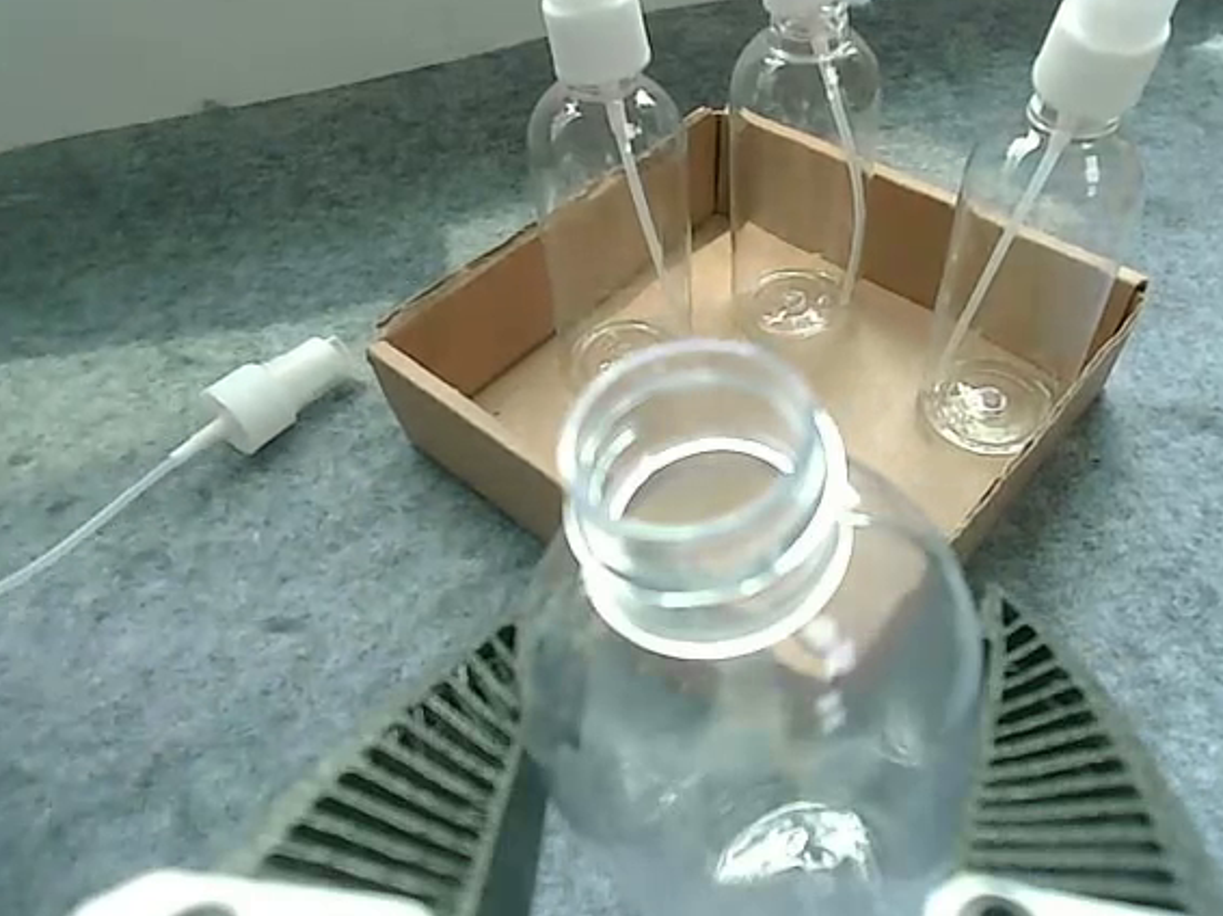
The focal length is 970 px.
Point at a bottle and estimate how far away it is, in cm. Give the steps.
Pixel: (1057, 180)
Edges: (976, 145), (1141, 188)
Size in the image = √((1141 - 976)² + (188 - 145)²) = 171 px
Physical size ≈ 3.8 cm
Distance from the camera = focal length × physical size / size in the image = 970 × 3.8 / 171 = 21.6 cm
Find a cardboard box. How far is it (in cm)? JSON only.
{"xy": [461, 357], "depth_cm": 29.5}
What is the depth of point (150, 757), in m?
0.232
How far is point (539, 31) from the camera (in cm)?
46.2
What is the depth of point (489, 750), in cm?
9.8
